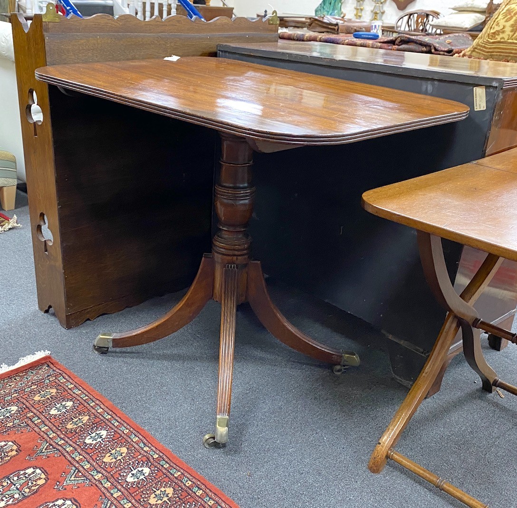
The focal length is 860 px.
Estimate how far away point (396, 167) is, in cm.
270.3
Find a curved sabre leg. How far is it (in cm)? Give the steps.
Location: (170, 318)
Edges: (100, 353), (212, 283)
Size in the image = sqrt((212 - 100)^2 + (353 - 283)^2) = 132 px
Real size: about 42.8 cm
Distance = focal length * real size / size in the image = 860 * 42.8 / 132 = 278.8 cm
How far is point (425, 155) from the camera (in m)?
2.628
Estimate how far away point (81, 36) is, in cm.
267.9
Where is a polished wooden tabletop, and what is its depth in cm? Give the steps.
Location: (256, 100)
Edges: (39, 72), (460, 119)
Size in the image = sqrt((460 - 39)^2 + (119 - 72)^2) = 424 px
Real size: about 115.0 cm
Distance = focal length * real size / size in the image = 860 * 115.0 / 424 = 233.3 cm
